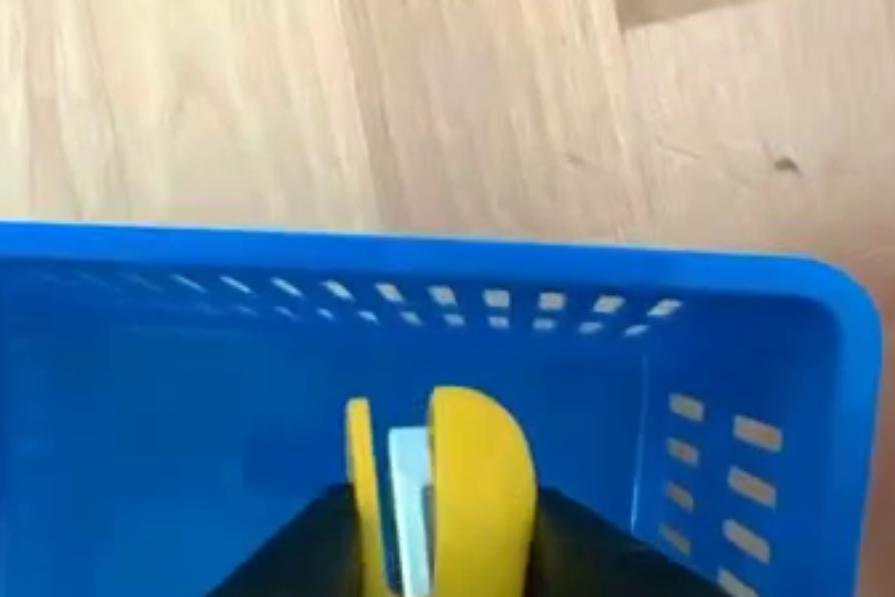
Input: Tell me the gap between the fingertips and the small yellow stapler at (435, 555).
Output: 15 millimeters
